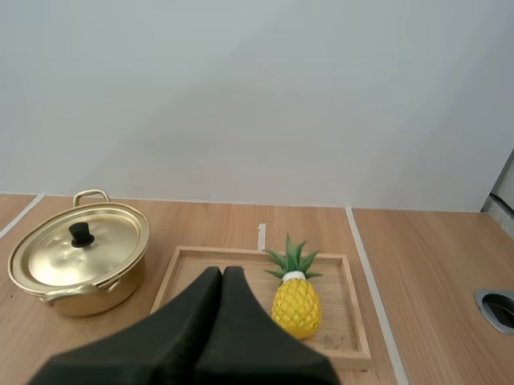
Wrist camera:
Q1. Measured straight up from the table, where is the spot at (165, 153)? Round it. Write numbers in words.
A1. four inches

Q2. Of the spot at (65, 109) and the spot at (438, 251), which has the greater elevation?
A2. the spot at (65, 109)

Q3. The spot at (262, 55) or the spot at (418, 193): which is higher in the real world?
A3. the spot at (262, 55)

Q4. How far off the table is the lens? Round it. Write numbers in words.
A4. fourteen inches

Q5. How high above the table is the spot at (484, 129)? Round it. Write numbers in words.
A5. seven inches

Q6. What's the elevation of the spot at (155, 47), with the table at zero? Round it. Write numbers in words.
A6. eleven inches

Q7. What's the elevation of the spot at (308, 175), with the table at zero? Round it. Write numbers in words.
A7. three inches

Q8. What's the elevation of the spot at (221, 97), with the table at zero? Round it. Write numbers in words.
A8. eight inches

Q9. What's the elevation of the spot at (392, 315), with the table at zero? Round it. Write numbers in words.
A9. zero inches

